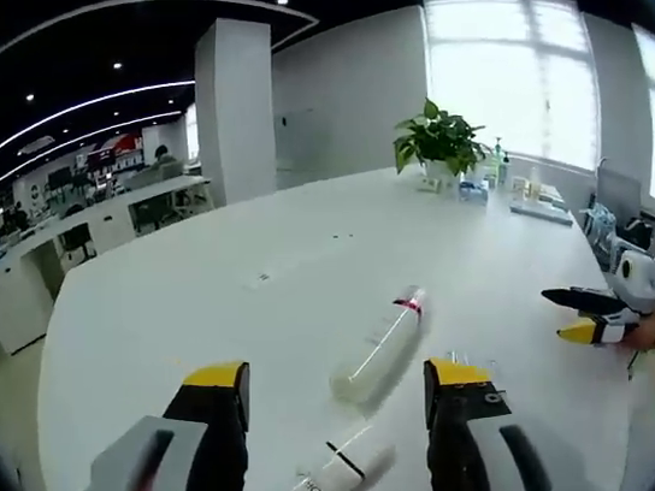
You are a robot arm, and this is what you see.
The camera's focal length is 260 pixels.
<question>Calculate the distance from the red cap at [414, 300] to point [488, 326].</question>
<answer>11.4 centimetres.</answer>
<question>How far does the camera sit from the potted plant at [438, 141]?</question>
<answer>85.3 centimetres.</answer>
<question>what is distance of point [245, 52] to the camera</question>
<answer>198.7 centimetres.</answer>
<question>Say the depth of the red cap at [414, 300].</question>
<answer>28.4 centimetres.</answer>
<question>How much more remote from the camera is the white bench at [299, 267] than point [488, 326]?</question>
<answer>18.4 centimetres.</answer>
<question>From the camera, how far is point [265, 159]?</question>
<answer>262.7 centimetres.</answer>
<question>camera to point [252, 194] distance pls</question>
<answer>263.6 centimetres.</answer>
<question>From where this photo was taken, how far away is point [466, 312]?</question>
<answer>30.4 centimetres.</answer>
